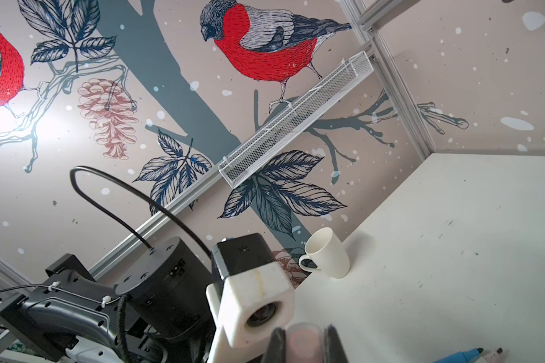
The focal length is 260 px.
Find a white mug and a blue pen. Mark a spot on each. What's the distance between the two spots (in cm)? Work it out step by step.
White mug: at (324, 248), depth ~ 58.6 cm
Blue pen: at (456, 361), depth ~ 34.8 cm
Gap across the image ~ 18.7 cm
Depth gap = 58.6 - 34.8 = 23.8 cm
Straight-line distance = sqrt(gap across the image**2 + depth gap**2) = sqrt(18.7**2 + 23.8**2) = 30.3 cm
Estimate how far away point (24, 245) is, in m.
0.568
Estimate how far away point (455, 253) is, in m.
0.484
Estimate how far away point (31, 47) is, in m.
0.523
